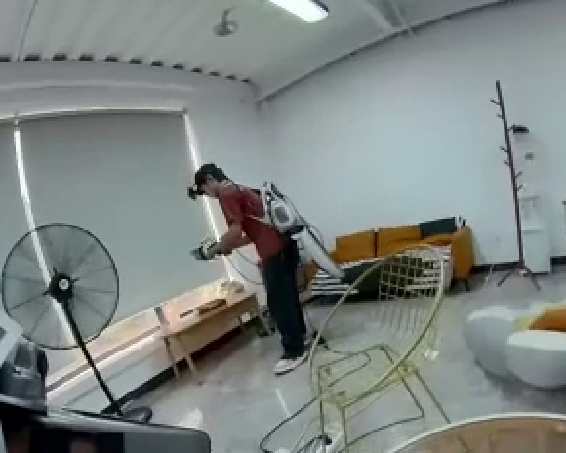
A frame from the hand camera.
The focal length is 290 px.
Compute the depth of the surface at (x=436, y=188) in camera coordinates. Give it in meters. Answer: about 2.862 m
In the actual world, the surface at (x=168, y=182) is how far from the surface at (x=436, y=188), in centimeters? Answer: about 280.9 cm
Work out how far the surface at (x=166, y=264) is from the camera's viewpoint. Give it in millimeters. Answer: about 3172 mm
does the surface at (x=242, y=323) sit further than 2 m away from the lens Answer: yes
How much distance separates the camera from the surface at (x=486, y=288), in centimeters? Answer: about 210.5 cm
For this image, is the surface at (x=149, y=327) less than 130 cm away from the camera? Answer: no
